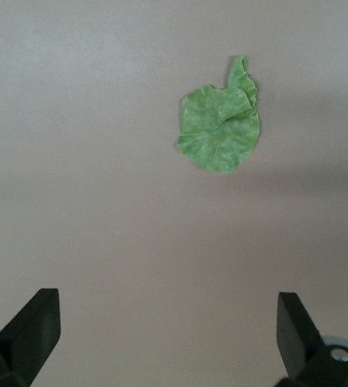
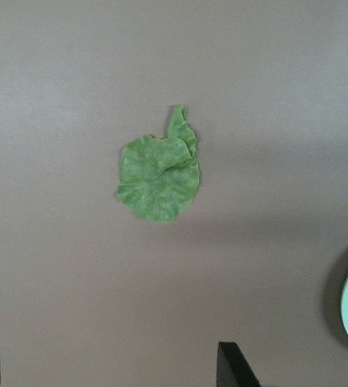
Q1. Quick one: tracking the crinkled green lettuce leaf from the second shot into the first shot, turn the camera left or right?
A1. right

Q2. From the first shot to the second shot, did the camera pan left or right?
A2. right

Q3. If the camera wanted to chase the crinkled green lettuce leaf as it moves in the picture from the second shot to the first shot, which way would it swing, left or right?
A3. right

